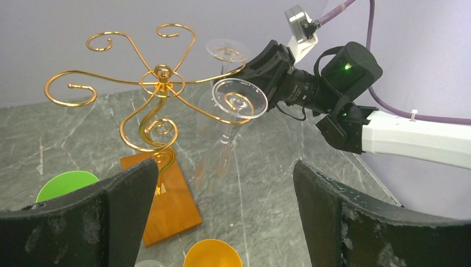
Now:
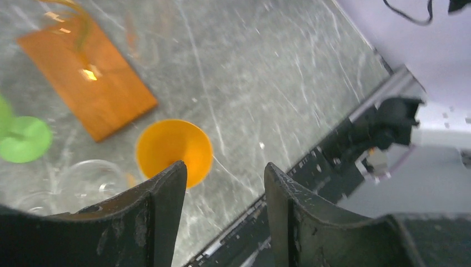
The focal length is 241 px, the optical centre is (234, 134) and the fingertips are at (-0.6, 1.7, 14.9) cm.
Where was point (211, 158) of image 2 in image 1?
out of view
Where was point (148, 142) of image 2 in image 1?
[191, 257]
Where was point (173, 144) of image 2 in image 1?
[208, 262]
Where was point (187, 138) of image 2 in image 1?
[223, 259]
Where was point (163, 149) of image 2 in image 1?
[199, 264]
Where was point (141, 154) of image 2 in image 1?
[186, 265]
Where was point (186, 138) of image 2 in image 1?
[222, 259]
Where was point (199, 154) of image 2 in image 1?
out of view
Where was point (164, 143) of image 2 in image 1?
[201, 259]
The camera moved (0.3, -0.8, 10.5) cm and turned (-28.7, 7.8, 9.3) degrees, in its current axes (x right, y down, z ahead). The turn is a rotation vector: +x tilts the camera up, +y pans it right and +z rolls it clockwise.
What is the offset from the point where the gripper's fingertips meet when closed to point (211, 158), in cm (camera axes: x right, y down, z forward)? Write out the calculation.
Match in image 1: out of view, so can't triangulate
Estimated depth ≈ 29.9 cm
Right of the camera = (x - centre x) * depth / focal length = (211 - 234) * 29.9 / 241 = -2.9 cm
Down from the camera = (y - centre y) * depth / focal length = (158 - 134) * 29.9 / 241 = 3.0 cm
From the fingertips = (right, down, depth) - fingertips = (-2.9, 3.0, 29.9) - (-0.6, 1.7, 14.9) = (-2.3, 1.3, 15.0) cm
Between the fingers? no
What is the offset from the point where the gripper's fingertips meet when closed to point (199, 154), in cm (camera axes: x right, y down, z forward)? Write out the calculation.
Match in image 1: out of view, so can't triangulate
Estimated depth ≈ 32.1 cm
Right of the camera = (x - centre x) * depth / focal length = (199 - 234) * 32.1 / 241 = -4.7 cm
Down from the camera = (y - centre y) * depth / focal length = (154 - 134) * 32.1 / 241 = 2.7 cm
From the fingertips = (right, down, depth) - fingertips = (-4.7, 2.7, 32.1) - (-0.6, 1.7, 14.9) = (-4.1, 1.0, 17.2) cm
Between the fingers? no
